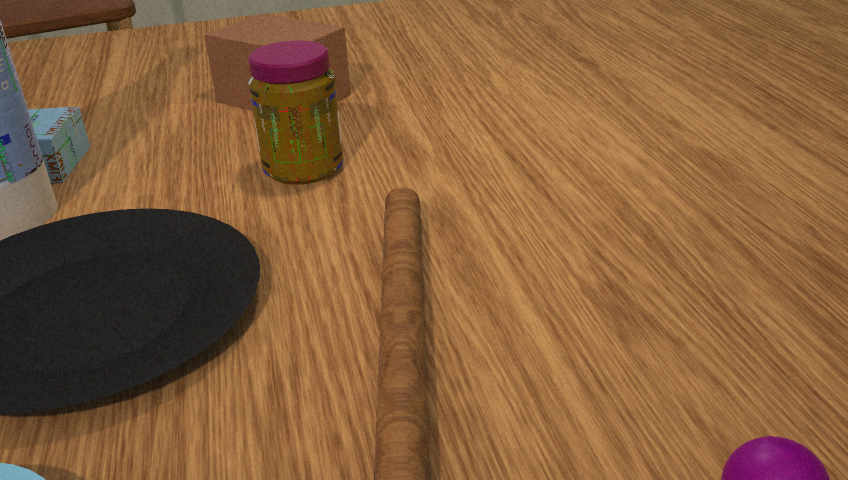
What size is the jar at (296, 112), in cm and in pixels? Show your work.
Real size: about 11.0 cm
Endpoints: (285, 41), (308, 183)
Size in the image = sqrt((308 - 285)^2 + (183 - 41)^2) = 144 px
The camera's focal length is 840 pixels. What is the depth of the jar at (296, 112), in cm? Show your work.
Distance from the camera = focal length * real size / size in the image = 840 * 11.0 / 144 = 64.2 cm
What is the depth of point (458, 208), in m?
0.61
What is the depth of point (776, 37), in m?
0.91
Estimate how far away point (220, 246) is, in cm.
55.8
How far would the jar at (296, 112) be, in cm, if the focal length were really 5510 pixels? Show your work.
Distance from the camera = focal length * real size / size in the image = 5510 * 11.0 / 144 = 420.9 cm
